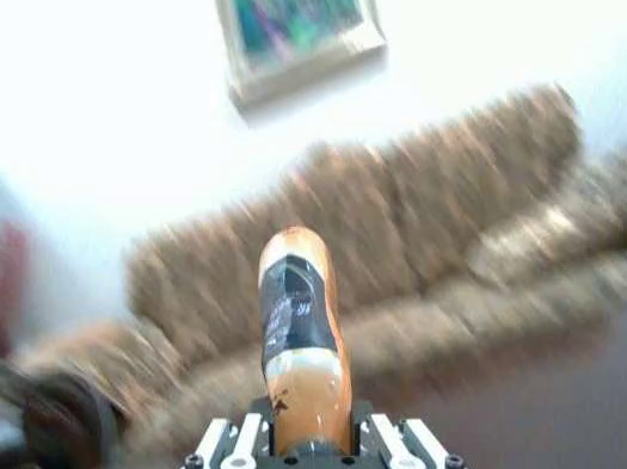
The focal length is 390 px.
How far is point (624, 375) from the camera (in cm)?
46.1
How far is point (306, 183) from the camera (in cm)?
177.2
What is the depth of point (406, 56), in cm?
194.2
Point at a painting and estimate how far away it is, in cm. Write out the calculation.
Pixel: (284, 37)
Opposite edges: (227, 49), (378, 26)
Size in pixels = √((378 - 227)² + (49 - 26)²) = 153 px
True size ≈ 77.2 cm
Distance from the camera = focal length · true size / size in pixels = 390 · 77.2 / 153 = 196.8 cm
